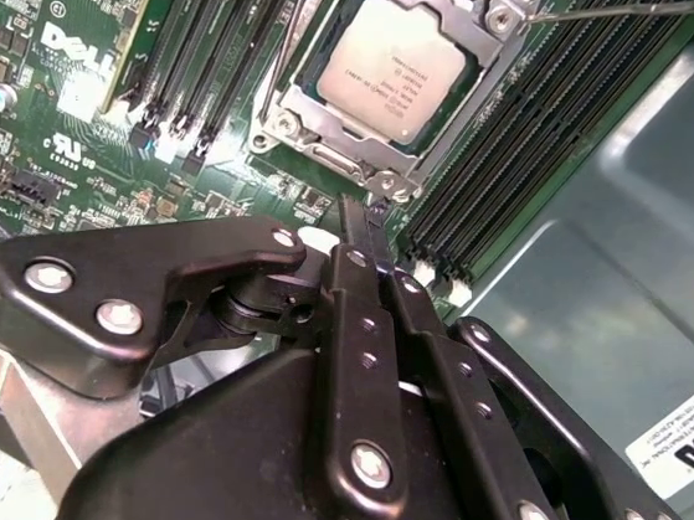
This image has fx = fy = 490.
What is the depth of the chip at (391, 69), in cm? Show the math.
Actual size ≈ 4.3 cm
Opposite edges: (360, 121), (427, 11)
Apparent size = √((427 − 360)² + (121 − 11)²) = 129 px
Depth = focal length × actual size ÷ apparent size = 490 × 4.3 ÷ 129 = 16.3 cm
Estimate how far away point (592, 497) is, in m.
0.087
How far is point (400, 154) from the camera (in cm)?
19.1
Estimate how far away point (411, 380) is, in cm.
10.1
